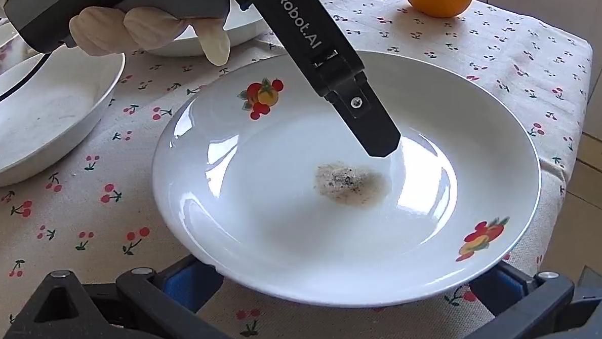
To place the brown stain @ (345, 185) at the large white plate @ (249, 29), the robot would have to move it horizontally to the left in the image.
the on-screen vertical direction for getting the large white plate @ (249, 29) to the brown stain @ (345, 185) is down
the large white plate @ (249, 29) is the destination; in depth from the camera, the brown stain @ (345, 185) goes farther
